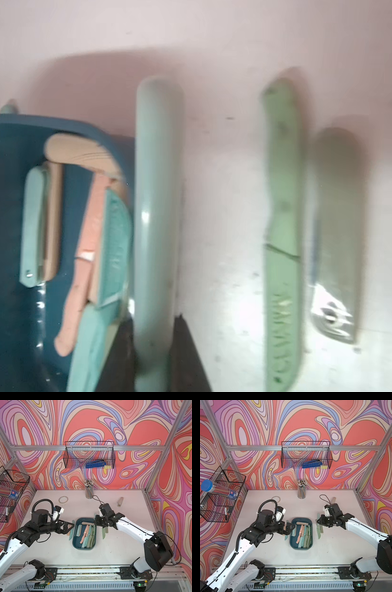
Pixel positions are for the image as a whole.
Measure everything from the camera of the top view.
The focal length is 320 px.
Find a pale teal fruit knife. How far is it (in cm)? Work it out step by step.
Position in the image: (156, 192)
Endpoints: (133, 258), (179, 258)
Span in pixels = 179 - 133 = 46 px
True span ~ 1.3 cm
Distance = focal length * true span / span in pixels = 320 * 1.3 / 46 = 9.0 cm
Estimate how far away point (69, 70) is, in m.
0.28
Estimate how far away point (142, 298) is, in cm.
8.8
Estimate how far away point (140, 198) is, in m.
0.09
